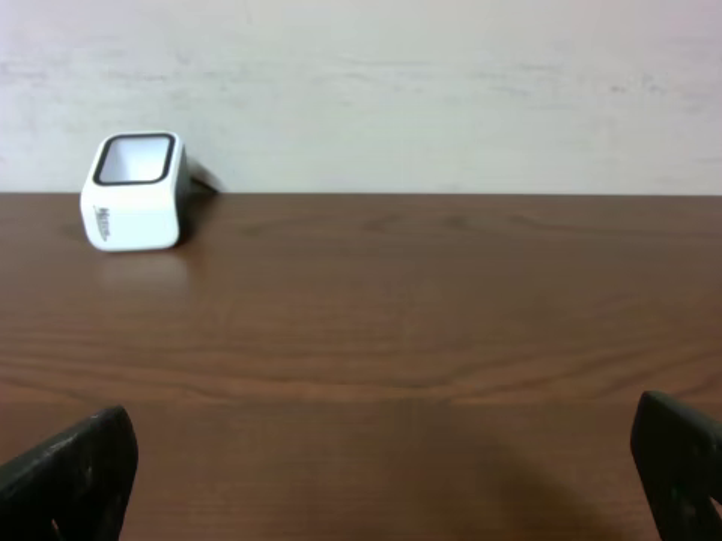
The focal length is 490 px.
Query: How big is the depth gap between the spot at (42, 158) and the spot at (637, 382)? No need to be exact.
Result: 27 cm.
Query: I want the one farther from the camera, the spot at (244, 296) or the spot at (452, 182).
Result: The spot at (452, 182).
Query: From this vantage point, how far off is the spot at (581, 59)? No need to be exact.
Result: 50 cm.
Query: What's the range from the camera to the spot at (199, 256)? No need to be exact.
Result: 48 cm.
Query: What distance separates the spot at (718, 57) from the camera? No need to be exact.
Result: 49 cm.
